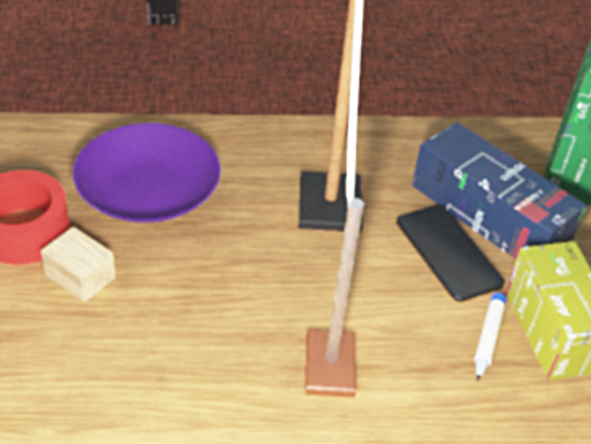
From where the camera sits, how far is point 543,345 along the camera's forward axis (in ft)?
3.148

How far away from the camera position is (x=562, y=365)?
94.0 centimetres

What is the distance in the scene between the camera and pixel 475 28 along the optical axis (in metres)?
2.611

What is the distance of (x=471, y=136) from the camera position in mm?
1126

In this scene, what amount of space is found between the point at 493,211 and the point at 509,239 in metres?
0.038

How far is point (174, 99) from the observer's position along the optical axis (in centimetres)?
228.4

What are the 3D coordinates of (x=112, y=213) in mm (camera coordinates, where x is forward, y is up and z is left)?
(1068, 10, 216)

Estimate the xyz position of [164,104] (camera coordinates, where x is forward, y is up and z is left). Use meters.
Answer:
(2.267, 0.293, 0.328)

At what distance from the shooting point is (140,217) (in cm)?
107.4

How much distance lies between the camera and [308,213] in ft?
3.577

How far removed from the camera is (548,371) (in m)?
0.954
